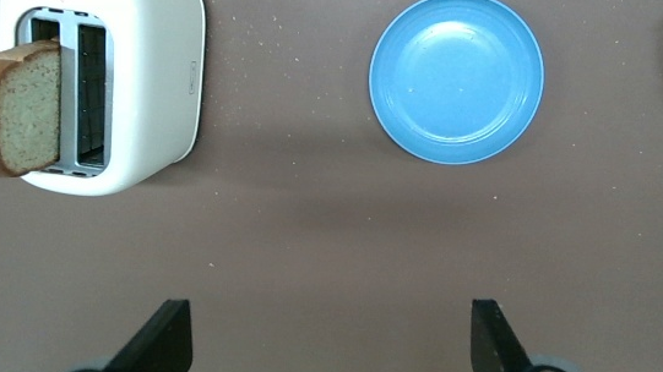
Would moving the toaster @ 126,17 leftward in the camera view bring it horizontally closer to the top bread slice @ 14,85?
yes
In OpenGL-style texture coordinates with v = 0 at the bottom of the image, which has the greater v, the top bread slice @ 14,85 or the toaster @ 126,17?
the toaster
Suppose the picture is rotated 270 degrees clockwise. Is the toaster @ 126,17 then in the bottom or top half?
bottom
